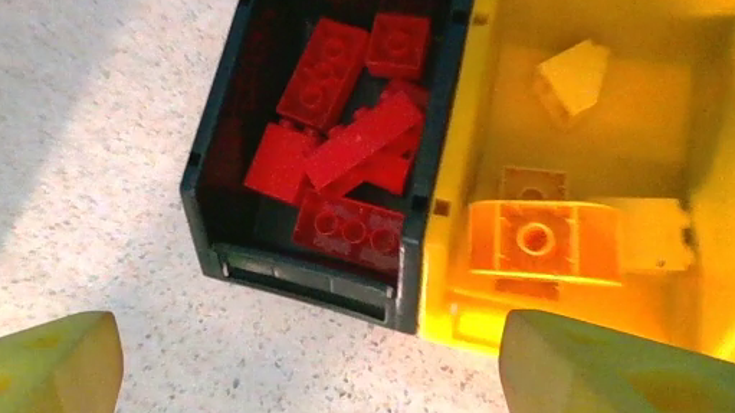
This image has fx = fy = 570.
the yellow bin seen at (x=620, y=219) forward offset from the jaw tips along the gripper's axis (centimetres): 14.3
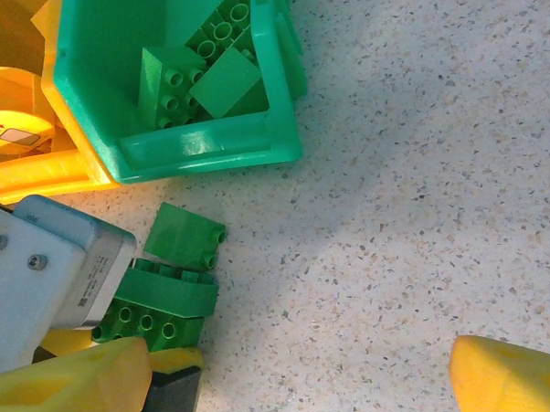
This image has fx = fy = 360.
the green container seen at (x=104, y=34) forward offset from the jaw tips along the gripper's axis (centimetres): 17.0
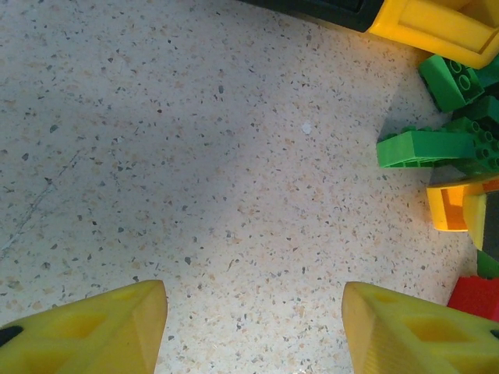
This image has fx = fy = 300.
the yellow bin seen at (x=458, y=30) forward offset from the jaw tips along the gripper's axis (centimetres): 18.7
